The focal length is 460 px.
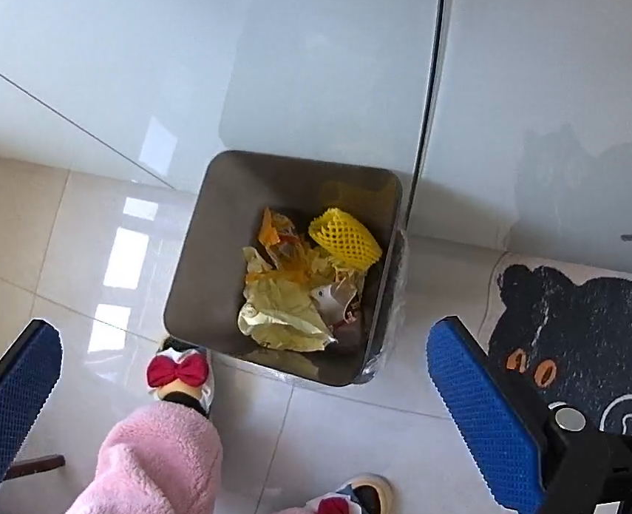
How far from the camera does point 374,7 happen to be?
178 millimetres

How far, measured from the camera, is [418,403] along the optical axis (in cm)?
72.3

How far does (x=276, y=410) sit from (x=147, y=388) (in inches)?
9.89

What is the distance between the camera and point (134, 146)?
1.653 feet

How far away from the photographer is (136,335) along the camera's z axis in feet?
2.659

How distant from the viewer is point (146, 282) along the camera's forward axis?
2.693 feet

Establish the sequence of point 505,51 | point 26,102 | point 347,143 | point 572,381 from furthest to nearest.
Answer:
point 572,381
point 26,102
point 347,143
point 505,51

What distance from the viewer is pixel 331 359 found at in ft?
1.574

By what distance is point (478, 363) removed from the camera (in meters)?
0.093

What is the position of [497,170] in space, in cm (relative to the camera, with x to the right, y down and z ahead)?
(15.1, -6.6, 34.9)

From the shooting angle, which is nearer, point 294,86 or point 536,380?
point 294,86

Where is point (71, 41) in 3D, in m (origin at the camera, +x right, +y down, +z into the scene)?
(-0.162, -0.144, 0.248)

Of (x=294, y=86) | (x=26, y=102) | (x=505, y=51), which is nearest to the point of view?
(x=505, y=51)

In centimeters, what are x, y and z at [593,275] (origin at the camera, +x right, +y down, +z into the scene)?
(49.3, 4.8, 69.7)

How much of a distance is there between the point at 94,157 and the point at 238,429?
0.519 metres

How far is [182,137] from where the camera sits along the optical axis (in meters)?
0.427

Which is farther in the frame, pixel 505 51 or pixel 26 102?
pixel 26 102

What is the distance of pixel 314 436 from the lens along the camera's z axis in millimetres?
740

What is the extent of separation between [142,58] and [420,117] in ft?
0.619

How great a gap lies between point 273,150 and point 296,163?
0.031 m

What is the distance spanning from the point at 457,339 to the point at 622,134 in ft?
0.753

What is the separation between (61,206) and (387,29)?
896 mm

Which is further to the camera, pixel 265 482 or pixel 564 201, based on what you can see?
pixel 265 482
